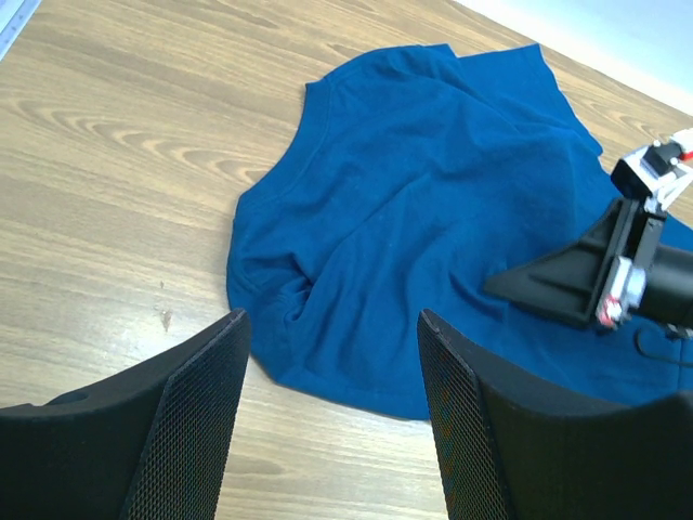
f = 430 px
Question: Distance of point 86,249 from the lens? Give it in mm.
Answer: Approximately 289 mm.

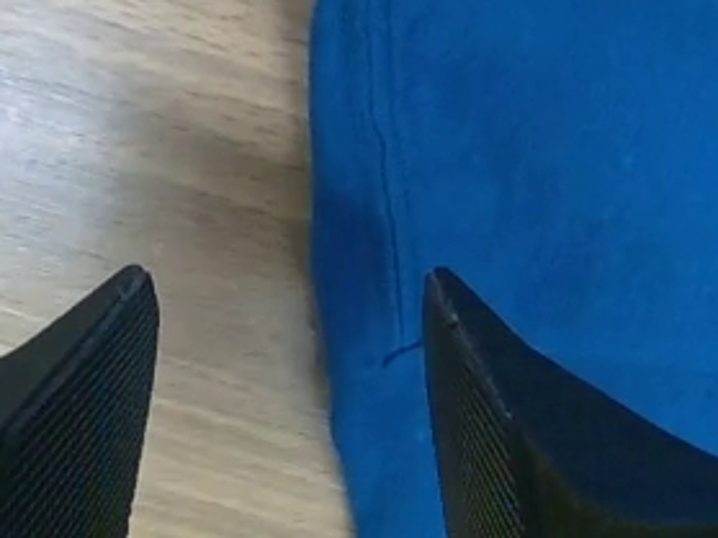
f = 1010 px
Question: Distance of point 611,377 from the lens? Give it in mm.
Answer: Approximately 184 mm.

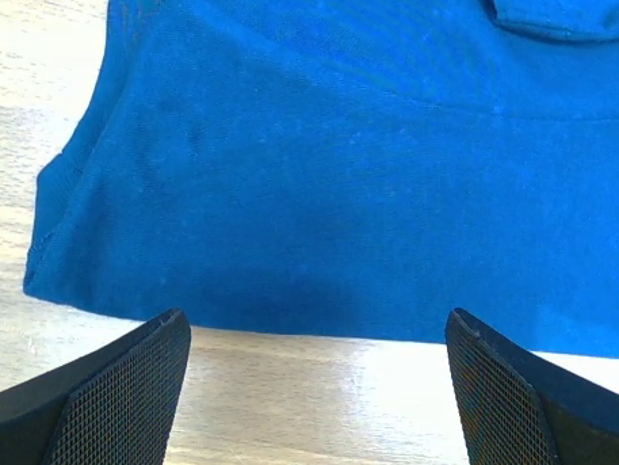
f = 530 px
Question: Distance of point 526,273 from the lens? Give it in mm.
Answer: Approximately 198 mm.

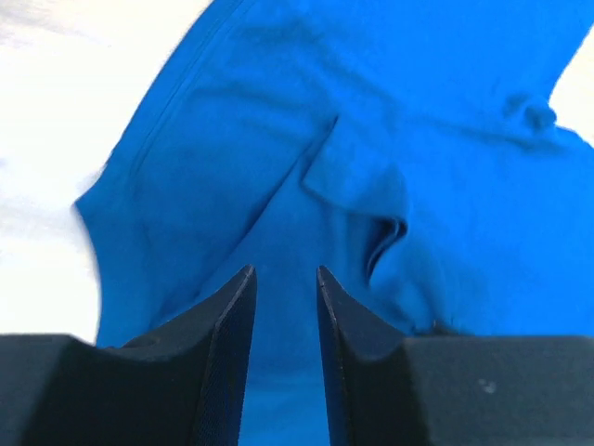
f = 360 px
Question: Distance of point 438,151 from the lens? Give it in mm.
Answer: Approximately 233 mm.

